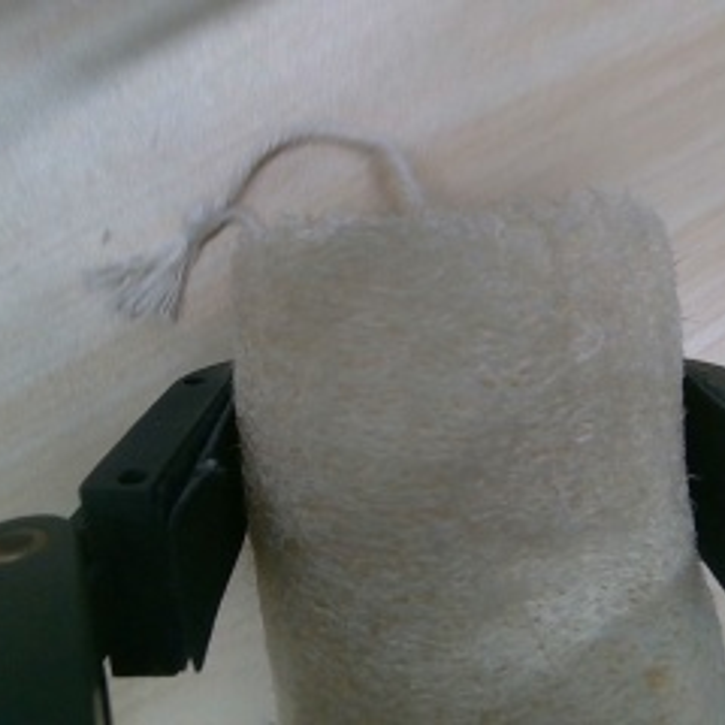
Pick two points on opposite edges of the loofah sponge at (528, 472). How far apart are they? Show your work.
True span: about 5.3 cm
Endpoints: (247, 504), (680, 455)
Span in pixels = sqrt((680 - 247)^2 + (504 - 455)^2) = 436 px
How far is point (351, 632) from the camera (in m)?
0.075
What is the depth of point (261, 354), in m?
0.077
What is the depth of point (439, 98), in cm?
11.7
